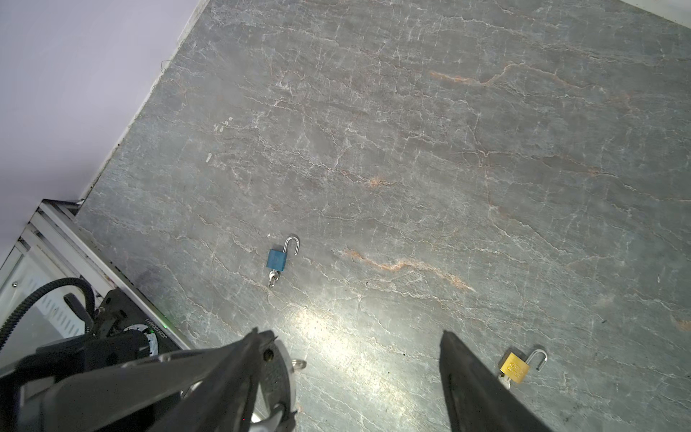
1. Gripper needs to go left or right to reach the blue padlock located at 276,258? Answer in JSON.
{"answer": "left"}
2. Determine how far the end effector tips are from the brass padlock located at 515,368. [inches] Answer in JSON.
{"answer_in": 11.9}
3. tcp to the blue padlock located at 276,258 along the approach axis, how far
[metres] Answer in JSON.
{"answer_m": 0.220}
